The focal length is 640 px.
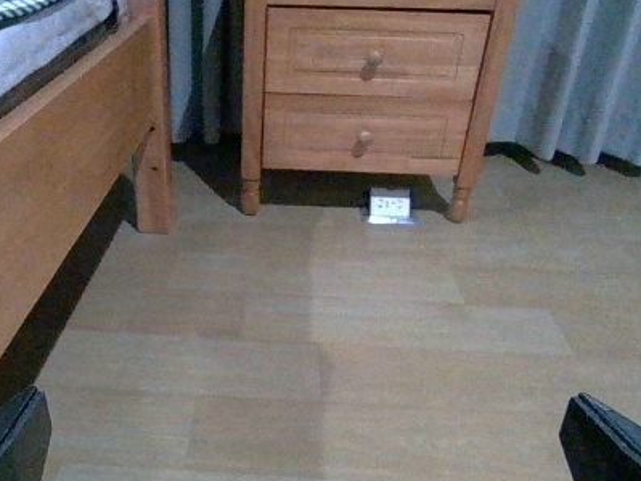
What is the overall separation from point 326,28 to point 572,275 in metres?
0.60

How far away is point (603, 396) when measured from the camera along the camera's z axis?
86.4 cm

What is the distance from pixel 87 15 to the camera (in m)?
0.79

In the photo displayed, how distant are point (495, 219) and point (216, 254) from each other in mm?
583

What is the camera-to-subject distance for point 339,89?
1175 mm

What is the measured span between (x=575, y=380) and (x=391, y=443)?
11.17 inches

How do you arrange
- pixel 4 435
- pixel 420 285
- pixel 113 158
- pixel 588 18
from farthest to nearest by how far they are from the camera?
pixel 588 18 > pixel 420 285 > pixel 113 158 > pixel 4 435

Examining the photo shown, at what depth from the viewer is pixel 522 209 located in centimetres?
140.0

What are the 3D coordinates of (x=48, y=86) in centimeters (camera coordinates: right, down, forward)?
(-28.4, -16.2, 65.4)

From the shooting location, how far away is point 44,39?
2.123 feet

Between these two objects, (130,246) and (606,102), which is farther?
(606,102)

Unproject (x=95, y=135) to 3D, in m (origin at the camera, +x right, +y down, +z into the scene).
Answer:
(-0.286, -0.133, 0.797)

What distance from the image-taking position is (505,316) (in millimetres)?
1037

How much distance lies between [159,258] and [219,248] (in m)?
0.11

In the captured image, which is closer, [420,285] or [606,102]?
[420,285]

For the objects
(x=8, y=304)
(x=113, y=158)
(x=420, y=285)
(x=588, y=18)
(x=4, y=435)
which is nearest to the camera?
(x=4, y=435)

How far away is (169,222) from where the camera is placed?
1.20 meters

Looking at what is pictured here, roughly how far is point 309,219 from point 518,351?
0.50 meters

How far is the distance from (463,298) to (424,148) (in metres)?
0.31

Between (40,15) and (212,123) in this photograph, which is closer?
(40,15)

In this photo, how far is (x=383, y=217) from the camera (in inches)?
51.42

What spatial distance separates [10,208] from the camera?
0.54m

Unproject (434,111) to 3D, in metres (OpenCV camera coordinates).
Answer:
(0.201, -0.229, 1.199)
